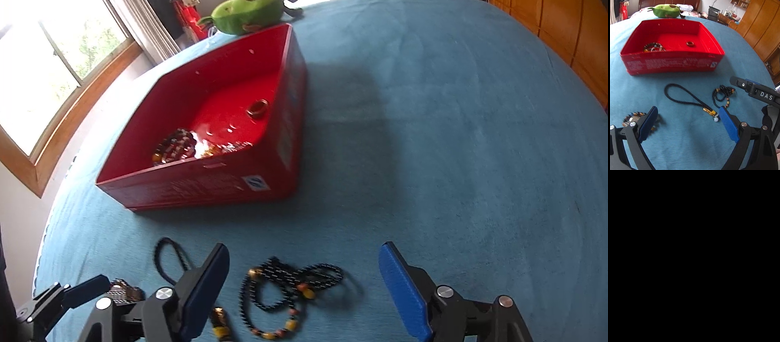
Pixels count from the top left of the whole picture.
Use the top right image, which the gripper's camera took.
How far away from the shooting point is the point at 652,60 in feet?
0.496

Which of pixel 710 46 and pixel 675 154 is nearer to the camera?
pixel 675 154

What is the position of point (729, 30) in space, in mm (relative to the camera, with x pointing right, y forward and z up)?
(319, 586, 482)

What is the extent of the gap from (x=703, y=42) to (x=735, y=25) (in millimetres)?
2160

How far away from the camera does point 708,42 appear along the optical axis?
0.265 m

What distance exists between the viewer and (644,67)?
0.158 metres

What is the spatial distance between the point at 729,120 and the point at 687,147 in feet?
0.370

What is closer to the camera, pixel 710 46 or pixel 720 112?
pixel 720 112

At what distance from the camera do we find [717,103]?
0.200 m

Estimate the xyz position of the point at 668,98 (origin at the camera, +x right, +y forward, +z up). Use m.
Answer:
(-0.055, 0.170, -0.029)

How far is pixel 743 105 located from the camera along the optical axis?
221mm

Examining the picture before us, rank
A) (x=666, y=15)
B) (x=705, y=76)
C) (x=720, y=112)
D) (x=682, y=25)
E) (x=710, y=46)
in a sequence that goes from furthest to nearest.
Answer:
1. (x=666, y=15)
2. (x=682, y=25)
3. (x=710, y=46)
4. (x=705, y=76)
5. (x=720, y=112)

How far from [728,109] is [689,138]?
0.406 ft

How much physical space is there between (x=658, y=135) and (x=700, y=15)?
299.5 centimetres

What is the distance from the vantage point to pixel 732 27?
1.704m

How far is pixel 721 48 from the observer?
0.207 m

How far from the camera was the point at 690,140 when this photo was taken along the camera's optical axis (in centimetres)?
14.2
